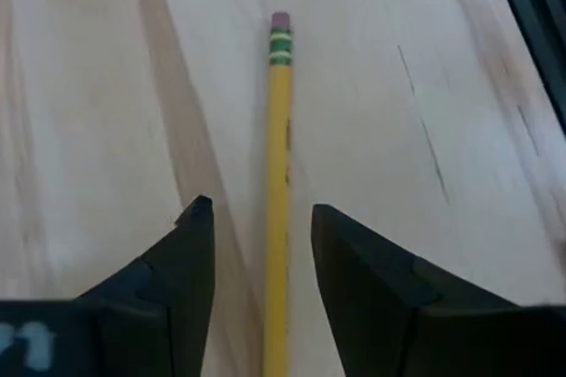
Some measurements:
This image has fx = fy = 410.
[request] Along the tool's pointing axis, how far past the tip is the yellow pencil? Give it in centimetres. Leave out the unit.
[reply] 5
[request] Looking at the wrist feed, should the fingers be moved up or down to point at the yellow pencil?
[reply] up
